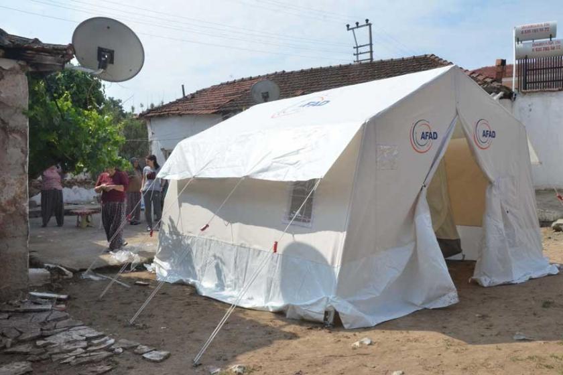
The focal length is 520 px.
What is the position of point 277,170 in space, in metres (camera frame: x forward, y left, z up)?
(5.38, 0.04, 0.18)

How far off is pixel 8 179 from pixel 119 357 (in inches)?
98.4

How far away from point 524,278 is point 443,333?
7.95 ft

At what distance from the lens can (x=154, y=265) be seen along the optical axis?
25.9ft

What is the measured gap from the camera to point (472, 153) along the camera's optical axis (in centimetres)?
638

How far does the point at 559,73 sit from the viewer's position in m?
13.8

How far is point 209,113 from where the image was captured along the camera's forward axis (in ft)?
55.0

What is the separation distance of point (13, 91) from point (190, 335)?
3.28 meters

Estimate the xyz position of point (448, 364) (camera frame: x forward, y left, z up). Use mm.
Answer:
(4105, -1311, -1396)

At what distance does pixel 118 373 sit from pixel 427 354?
8.28 ft

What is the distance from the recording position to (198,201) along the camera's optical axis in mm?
7172

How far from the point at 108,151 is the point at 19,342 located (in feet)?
9.46

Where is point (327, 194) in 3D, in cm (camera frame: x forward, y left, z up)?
(546, -48, -7)

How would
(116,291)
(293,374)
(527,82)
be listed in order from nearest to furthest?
(293,374) → (116,291) → (527,82)

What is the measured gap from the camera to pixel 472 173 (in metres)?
7.69

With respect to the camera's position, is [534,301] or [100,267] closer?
[534,301]

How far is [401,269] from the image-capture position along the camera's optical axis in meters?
5.55

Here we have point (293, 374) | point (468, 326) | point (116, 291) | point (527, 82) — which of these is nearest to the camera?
point (293, 374)

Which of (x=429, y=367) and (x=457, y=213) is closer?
(x=429, y=367)

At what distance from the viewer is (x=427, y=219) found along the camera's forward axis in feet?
18.6

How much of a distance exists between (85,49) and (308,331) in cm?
430

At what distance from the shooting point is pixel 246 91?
57.4 feet
